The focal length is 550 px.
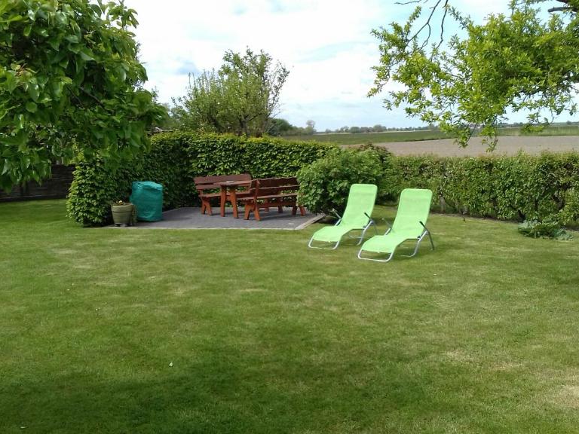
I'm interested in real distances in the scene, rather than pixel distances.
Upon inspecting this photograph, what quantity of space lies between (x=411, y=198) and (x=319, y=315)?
14.0 ft

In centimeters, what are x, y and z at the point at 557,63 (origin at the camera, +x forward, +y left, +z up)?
(558, -266, 152)

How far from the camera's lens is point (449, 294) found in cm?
641

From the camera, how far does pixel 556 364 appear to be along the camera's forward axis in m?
4.40

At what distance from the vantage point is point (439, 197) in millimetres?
14451

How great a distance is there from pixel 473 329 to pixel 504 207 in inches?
311

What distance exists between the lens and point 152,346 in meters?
4.79

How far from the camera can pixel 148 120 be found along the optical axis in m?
2.73

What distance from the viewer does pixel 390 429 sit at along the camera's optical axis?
3387 mm

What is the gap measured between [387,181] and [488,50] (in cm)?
706

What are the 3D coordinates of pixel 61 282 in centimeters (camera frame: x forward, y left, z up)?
(716, 303, -87)

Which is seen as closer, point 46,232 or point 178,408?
point 178,408

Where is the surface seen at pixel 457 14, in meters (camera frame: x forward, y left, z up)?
(6.79, -2.04, 2.47)

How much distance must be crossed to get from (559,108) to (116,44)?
4836mm

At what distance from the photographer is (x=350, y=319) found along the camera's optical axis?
18.3ft

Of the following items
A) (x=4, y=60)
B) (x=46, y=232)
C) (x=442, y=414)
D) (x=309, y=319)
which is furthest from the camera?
(x=46, y=232)

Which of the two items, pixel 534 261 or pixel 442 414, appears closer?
pixel 442 414

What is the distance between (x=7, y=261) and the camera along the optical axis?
8.53 metres

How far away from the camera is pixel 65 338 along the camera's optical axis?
5.00 m

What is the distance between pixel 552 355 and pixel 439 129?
9.13ft

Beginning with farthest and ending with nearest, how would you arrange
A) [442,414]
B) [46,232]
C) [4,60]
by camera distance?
[46,232] > [442,414] > [4,60]

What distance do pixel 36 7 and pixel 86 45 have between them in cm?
31
